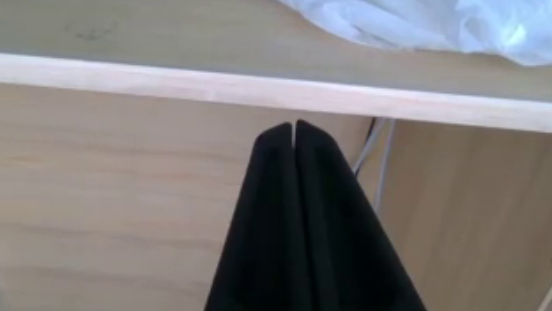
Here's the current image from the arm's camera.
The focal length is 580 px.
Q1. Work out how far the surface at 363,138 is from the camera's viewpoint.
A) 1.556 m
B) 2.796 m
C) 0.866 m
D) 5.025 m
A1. C) 0.866 m

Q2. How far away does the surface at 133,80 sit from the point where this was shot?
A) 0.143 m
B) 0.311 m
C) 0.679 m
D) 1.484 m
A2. B) 0.311 m

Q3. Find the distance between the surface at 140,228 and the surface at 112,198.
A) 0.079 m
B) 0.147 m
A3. A) 0.079 m

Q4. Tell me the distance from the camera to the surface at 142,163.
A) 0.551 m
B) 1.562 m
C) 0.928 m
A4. C) 0.928 m

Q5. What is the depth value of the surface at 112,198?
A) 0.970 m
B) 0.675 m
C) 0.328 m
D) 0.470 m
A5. A) 0.970 m

